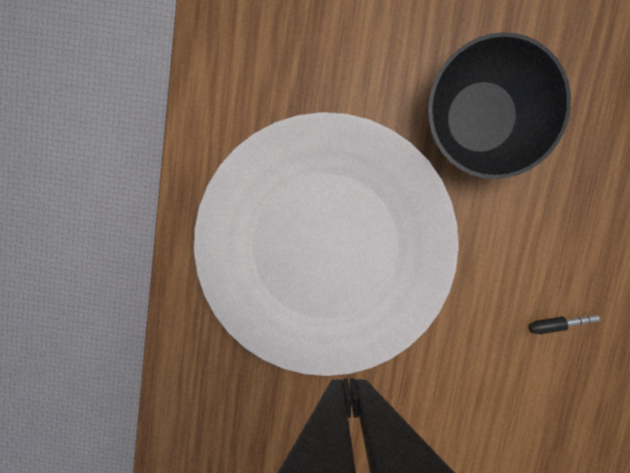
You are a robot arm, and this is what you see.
What distance is the plug from the robot's fingertips, in cm?
Answer:
About 28.9 centimetres
How far is the plate at (326, 244) beyond where the jaws currently end, along the gripper axis, in cm?
Answer:
About 21.7 centimetres
Checking alignment with point (479, 15): does the arm go left or right?
Answer:
Right
